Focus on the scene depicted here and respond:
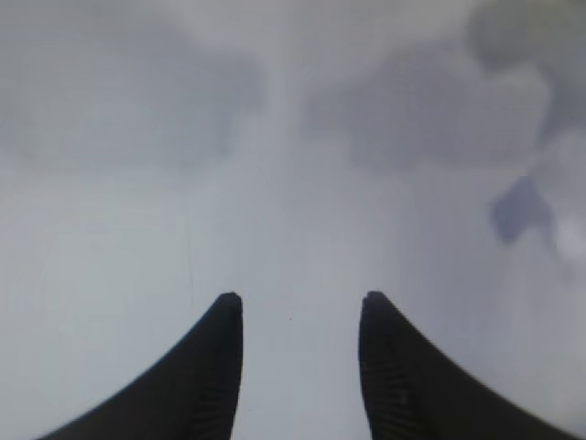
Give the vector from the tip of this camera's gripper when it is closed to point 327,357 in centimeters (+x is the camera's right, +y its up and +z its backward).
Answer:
(1.7, -5.2, -12.6)

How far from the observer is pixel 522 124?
0.240 m

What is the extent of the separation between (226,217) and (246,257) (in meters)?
0.023

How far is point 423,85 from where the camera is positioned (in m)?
0.228

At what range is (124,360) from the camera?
0.228 meters

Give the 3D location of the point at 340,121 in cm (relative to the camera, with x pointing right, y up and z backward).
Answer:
(2.3, 4.2, -22.4)

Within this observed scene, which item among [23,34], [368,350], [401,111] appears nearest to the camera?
[368,350]

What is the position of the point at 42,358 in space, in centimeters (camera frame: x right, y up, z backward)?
(-12.2, -7.5, -22.2)

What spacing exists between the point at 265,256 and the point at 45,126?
0.384 feet

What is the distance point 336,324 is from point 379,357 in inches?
5.91

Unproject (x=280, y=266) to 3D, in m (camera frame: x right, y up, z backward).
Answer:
(-0.006, -0.032, -0.233)

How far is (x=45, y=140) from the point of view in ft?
0.669

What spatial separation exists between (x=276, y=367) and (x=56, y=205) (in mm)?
136

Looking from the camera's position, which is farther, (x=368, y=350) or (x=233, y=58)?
(x=233, y=58)

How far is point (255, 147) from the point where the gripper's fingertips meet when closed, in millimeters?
118

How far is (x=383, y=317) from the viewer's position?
0.334 ft

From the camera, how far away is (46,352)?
22.1 cm

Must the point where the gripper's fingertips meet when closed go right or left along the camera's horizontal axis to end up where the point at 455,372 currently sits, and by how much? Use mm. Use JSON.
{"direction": "right", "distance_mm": 27}

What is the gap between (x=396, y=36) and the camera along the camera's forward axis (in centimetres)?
22.1

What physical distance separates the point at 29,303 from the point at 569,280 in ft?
0.945

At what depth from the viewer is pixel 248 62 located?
21.2 cm

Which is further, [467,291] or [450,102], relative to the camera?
[467,291]

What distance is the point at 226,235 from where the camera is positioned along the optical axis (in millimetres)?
225

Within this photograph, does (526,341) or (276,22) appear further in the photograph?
(526,341)

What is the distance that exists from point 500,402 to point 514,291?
0.209 metres

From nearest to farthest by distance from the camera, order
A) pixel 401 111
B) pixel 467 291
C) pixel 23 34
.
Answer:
pixel 23 34 < pixel 401 111 < pixel 467 291

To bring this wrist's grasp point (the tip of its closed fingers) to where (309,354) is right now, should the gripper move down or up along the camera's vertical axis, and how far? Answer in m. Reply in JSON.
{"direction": "down", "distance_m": 0.049}
